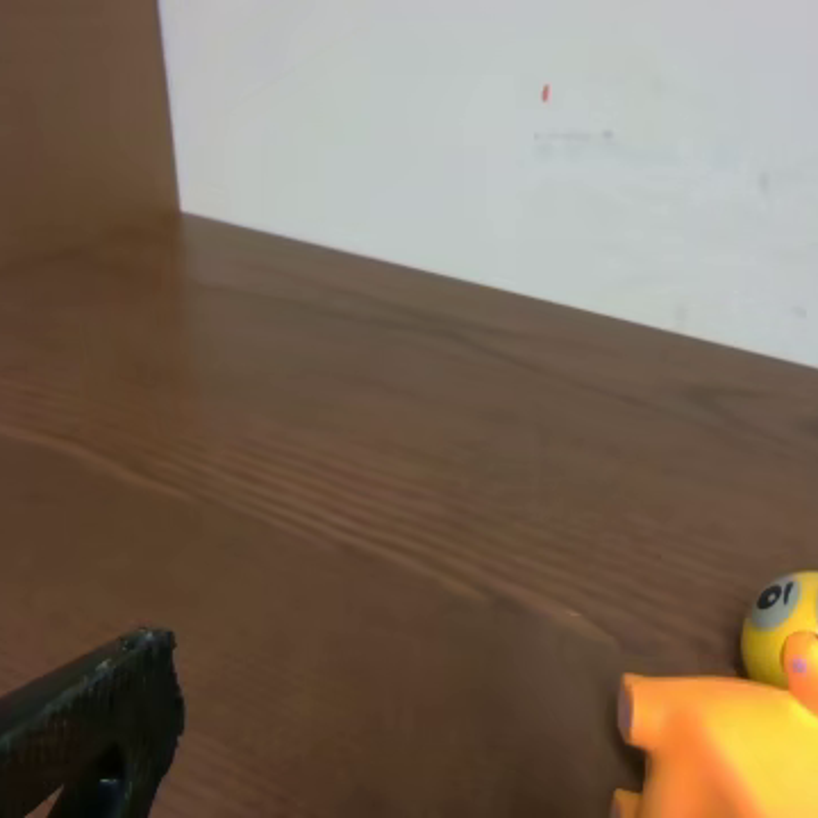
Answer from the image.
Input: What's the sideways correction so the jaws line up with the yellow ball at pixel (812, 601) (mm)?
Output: Right 112 mm.
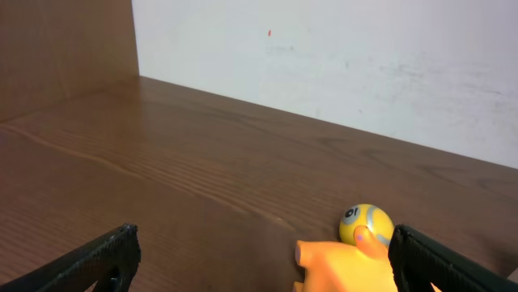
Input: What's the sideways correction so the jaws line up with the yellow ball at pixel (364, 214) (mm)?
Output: Right 112 mm.
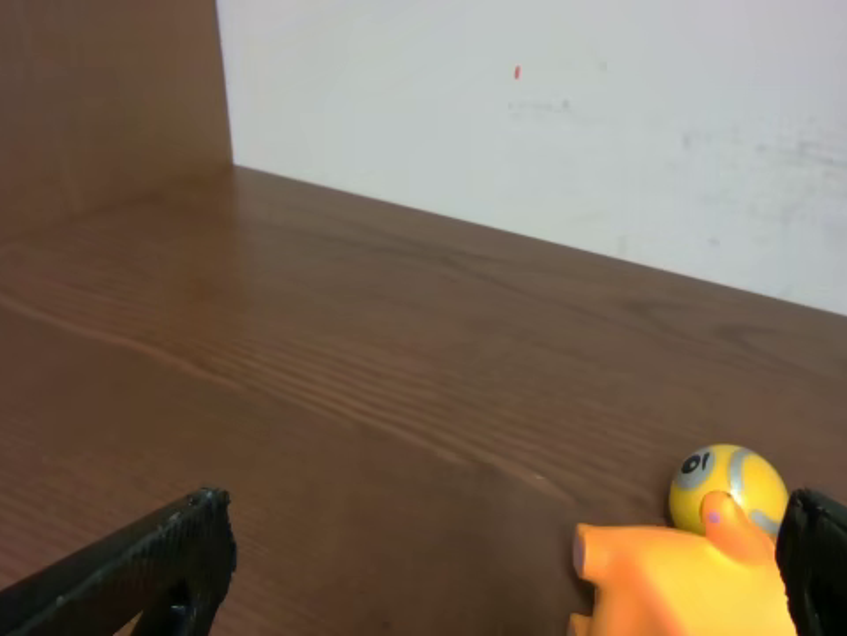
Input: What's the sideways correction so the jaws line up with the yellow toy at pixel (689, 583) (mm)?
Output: Right 71 mm.
